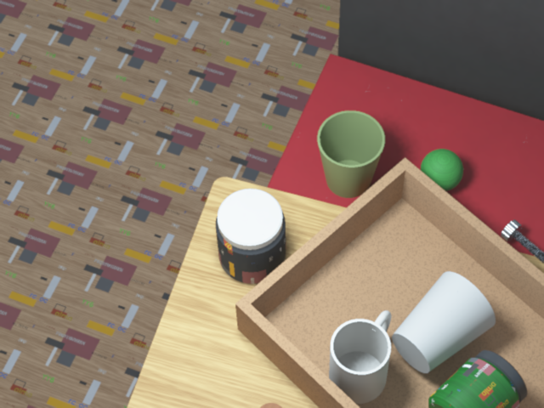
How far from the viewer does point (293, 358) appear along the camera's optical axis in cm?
157.8

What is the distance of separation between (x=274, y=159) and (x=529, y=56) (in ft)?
3.726

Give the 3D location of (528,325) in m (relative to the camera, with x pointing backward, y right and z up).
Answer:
(-1.672, 0.323, -0.154)

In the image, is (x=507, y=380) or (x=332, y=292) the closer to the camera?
(x=507, y=380)

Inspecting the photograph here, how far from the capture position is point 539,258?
1.706 metres

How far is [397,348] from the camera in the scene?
5.357ft

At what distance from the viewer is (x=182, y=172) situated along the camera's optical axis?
2894mm

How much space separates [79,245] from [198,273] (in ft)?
3.714

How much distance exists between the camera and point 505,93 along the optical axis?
192.3 centimetres

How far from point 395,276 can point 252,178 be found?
120.0 cm

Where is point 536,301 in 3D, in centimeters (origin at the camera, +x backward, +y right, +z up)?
(-166.0, 33.1, -12.2)

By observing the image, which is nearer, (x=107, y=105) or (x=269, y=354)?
(x=269, y=354)

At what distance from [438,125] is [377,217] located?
17.4cm

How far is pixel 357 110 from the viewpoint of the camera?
6.049ft

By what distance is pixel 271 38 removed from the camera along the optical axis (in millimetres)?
3072

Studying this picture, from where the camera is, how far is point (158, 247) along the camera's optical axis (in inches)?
110.32

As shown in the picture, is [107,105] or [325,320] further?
[107,105]
